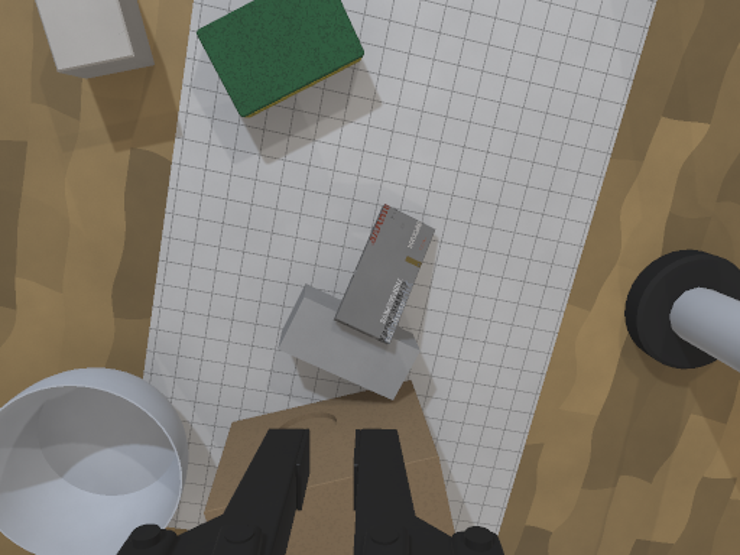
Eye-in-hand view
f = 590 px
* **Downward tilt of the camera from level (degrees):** 75°
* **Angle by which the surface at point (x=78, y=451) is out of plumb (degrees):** 90°
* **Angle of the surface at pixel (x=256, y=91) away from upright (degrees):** 90°
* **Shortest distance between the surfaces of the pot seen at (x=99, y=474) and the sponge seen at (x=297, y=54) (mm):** 190 millimeters
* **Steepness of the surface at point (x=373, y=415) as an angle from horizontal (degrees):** 90°
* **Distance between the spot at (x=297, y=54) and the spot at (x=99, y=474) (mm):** 339 millimeters
